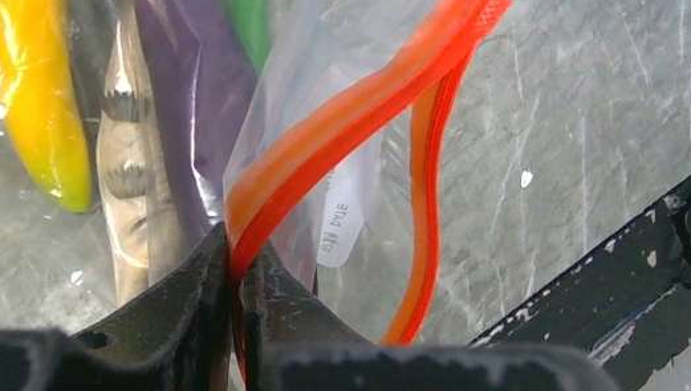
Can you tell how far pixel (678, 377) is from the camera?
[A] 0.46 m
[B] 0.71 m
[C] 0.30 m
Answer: A
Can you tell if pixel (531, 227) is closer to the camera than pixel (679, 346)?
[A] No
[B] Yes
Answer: B
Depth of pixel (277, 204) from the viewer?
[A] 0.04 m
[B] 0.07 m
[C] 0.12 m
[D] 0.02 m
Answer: C
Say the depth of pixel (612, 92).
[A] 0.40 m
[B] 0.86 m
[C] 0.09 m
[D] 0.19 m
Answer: A
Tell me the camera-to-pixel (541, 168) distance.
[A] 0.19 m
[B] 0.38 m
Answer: B
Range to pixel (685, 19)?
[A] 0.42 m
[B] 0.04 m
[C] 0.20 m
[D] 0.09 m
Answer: A
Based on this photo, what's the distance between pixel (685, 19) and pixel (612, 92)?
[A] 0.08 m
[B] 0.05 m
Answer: A
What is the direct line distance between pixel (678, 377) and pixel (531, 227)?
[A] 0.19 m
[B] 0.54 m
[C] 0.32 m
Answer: A
